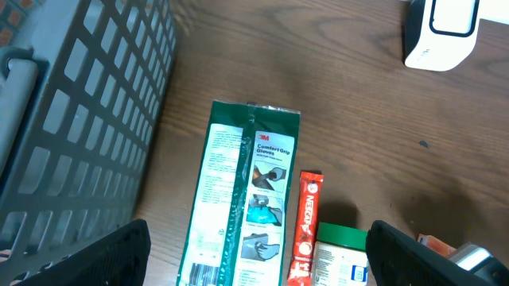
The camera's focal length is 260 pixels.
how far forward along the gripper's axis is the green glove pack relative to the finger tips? Approximately 22.6 cm.
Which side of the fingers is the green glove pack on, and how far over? Left by 1.2 cm.
